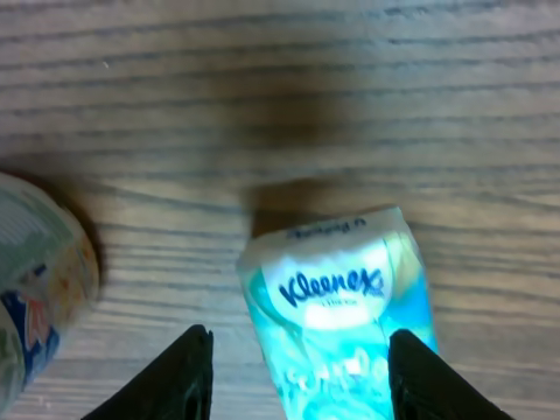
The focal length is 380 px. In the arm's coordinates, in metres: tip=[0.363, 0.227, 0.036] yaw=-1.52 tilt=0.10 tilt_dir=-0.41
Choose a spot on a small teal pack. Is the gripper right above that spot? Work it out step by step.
Small teal pack: pixel (333, 272)
Going straight down, the gripper lands at: (307, 311)
Offset right in the picture ≈ 0.007 m
Offset up in the picture ≈ 0.012 m
Picture right, in the arm's axes = (cos(yaw), sin(yaw)) = (cos(-1.52), sin(-1.52)) = (0.051, -0.999)
Picture up, in the arm's axes = (-sin(yaw), cos(yaw)) = (0.999, 0.051)
Move = offset right × picture right + offset up × picture up = 0.007 × (0.051, -0.999) + 0.012 × (0.999, 0.051) = (0.012, -0.006) m
Goal = tip + move = (0.363, 0.227) + (0.012, -0.006) = (0.375, 0.221) m
Distance to move = √(0.012² + (-0.006)²) = 0.013 m
Lined up (within 0.02 m)? 0.013 < 0.02, so yes
